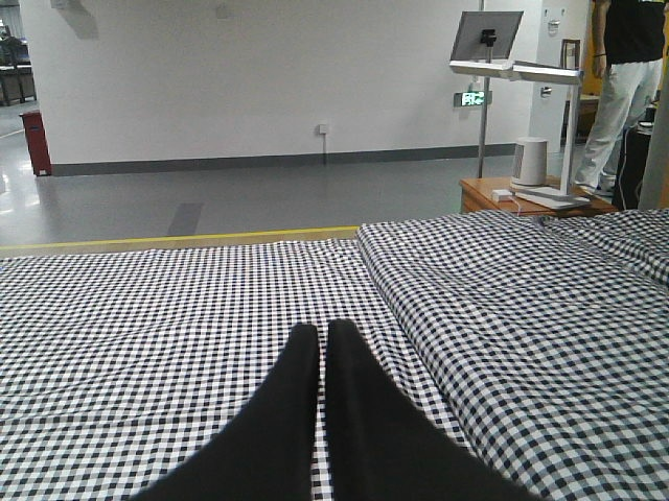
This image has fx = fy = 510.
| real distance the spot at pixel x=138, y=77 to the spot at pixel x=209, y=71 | 22.3 in. |
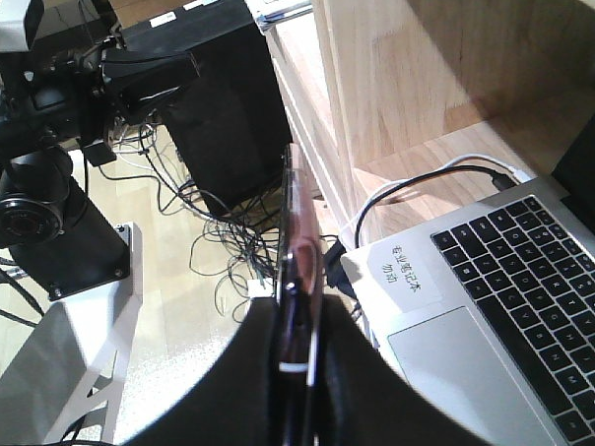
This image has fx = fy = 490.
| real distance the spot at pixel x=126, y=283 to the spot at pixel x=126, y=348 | 2.7 in. |
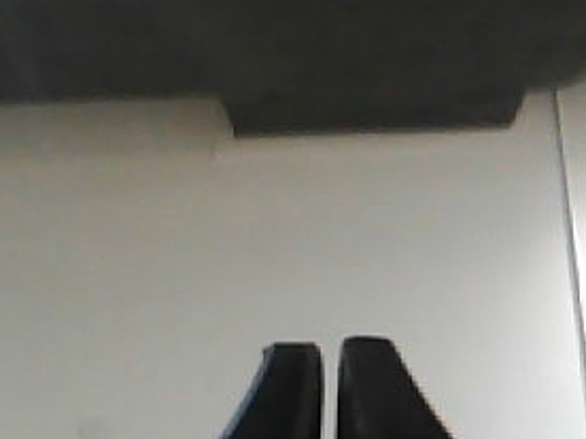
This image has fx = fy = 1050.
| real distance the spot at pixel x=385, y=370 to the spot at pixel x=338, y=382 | 0.2 in. |
